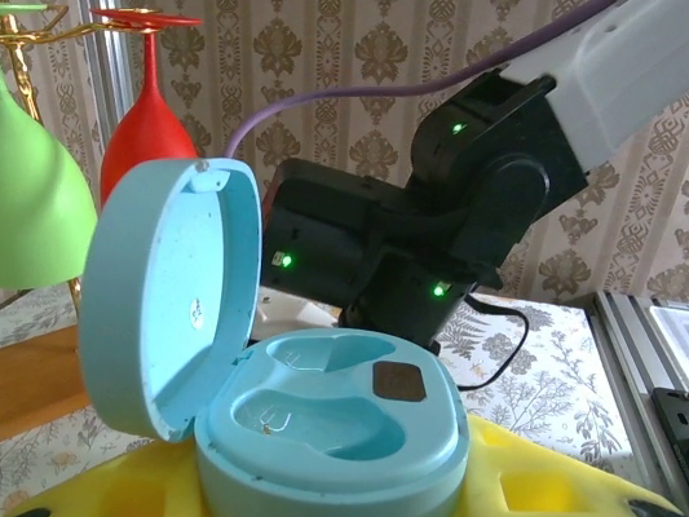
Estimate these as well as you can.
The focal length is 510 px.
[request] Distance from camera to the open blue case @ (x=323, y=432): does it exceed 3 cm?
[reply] Yes.
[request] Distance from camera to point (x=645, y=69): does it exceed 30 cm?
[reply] No.
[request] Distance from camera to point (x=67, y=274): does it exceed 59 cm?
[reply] No.
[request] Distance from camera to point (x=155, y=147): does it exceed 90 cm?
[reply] No.
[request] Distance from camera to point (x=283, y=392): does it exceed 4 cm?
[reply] Yes.
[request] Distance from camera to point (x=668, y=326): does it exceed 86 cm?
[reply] No.
